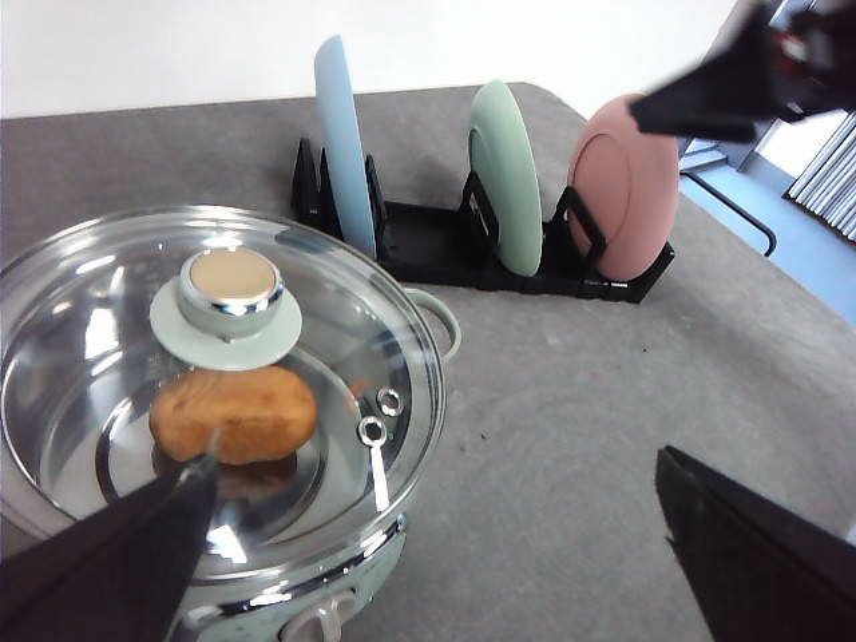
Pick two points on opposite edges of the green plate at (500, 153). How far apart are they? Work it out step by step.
Actual size ≈ 18.6 cm
Edges: (483, 87), (530, 274)
Size in the image = √((530 − 483)² + (274 − 87)²) = 193 px
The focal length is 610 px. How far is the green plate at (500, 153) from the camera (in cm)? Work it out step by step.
Depth = focal length × actual size ÷ size in the image = 610 × 18.6 ÷ 193 = 58.8 cm
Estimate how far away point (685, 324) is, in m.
0.729
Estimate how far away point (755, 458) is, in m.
0.602
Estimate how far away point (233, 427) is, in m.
0.349
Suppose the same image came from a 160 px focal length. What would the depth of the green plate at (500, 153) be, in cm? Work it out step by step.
Depth = focal length × actual size ÷ size in the image = 160 × 18.6 ÷ 193 = 15.4 cm
